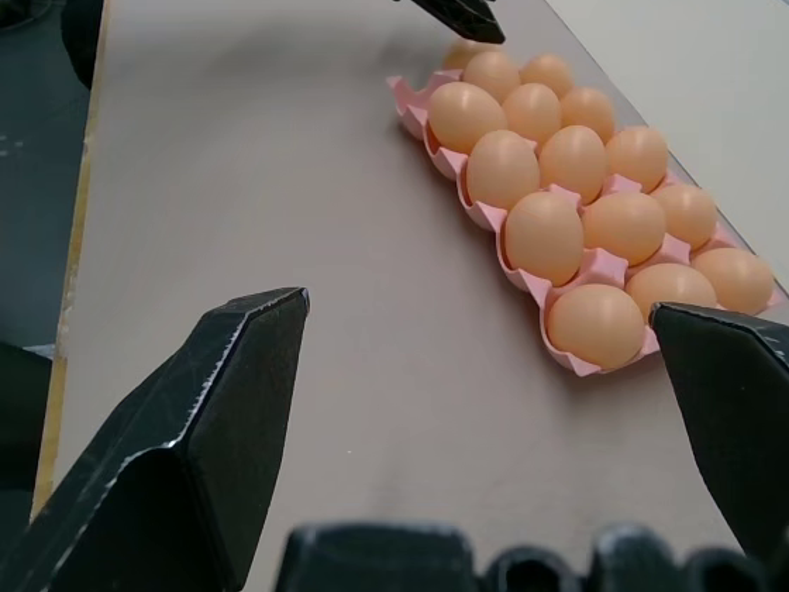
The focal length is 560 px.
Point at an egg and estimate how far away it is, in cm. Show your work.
Location: (543, 229)
Edges: (529, 273), (562, 196)
Apparent size = sqrt((562 - 529)**2 + (273 - 196)**2) = 84 px
Physical size ~ 4.2 cm
Depth = focal length * physical size / apparent size = 560 * 4.2 / 84 = 28.0 cm
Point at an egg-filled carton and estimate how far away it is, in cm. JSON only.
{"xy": [602, 267], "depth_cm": 27.1}
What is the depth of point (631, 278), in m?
0.275
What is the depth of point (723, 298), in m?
0.276
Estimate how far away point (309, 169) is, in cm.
32.2
